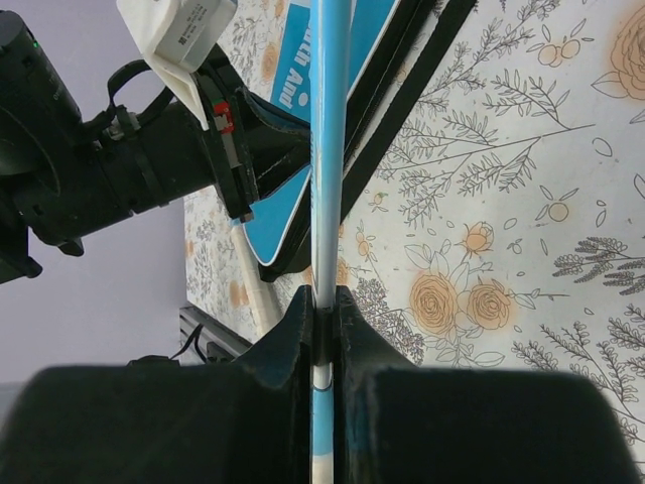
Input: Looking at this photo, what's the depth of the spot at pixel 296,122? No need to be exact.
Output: 29 centimetres from the camera.
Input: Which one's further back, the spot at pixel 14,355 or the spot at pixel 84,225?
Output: The more distant is the spot at pixel 14,355.
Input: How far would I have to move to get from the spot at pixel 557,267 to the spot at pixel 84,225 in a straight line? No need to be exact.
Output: I get 27 centimetres.
